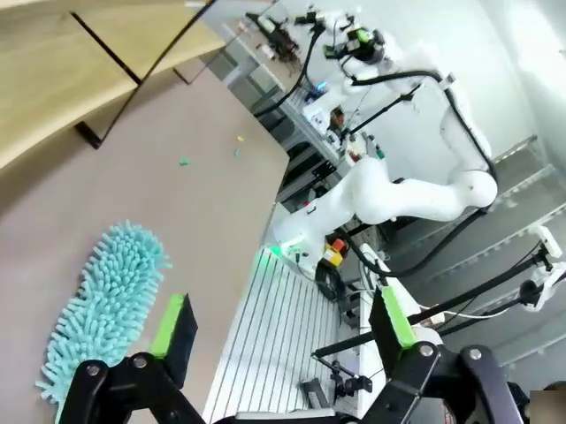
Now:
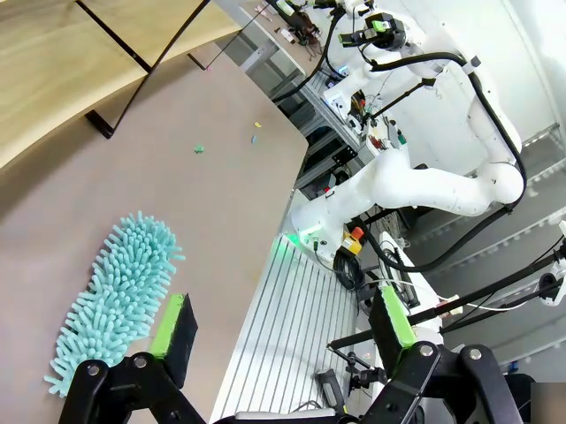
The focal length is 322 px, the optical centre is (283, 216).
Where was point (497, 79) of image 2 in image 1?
[472, 94]
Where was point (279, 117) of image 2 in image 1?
[260, 131]
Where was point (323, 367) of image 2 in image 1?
[307, 376]
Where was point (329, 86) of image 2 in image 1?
[308, 101]
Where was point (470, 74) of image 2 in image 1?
[446, 90]
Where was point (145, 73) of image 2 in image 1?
[135, 85]
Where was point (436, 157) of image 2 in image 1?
[414, 171]
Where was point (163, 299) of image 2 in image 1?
[151, 305]
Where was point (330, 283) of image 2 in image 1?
[312, 294]
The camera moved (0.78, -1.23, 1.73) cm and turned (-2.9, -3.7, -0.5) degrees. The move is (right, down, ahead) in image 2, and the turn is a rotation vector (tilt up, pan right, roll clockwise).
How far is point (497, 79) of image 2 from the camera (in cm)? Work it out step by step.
Match in image 1: (472, 94)
Lens distortion: too large to triangulate
Depth by eye ≈ 286.4 cm
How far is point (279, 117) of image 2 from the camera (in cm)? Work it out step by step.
Match in image 1: (260, 131)
Lens distortion: small
With the camera's turn undone = (260, 131) rotated by (2.9, 3.7, 0.5) degrees = (281, 113)
Shift in y = 113 − 117 = -4 px, too small to triangulate
Depth by eye ≈ 98.6 cm
